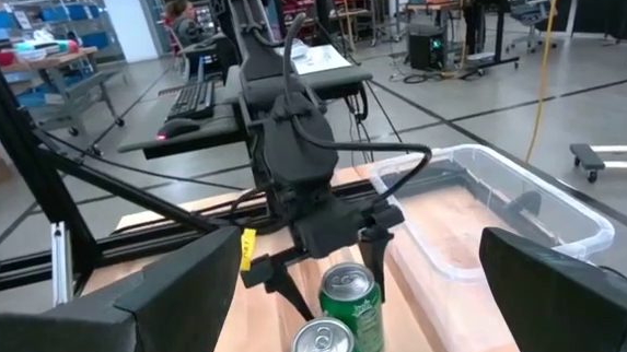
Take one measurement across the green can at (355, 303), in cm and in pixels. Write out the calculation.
Actual size: about 10.5 cm
Edge pixels: (330, 268), (383, 343)
Apparent size = sqrt((383 - 330)^2 + (343 - 268)^2) = 92 px
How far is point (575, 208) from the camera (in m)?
0.384
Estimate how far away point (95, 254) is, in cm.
64.2
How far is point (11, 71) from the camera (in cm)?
335.5
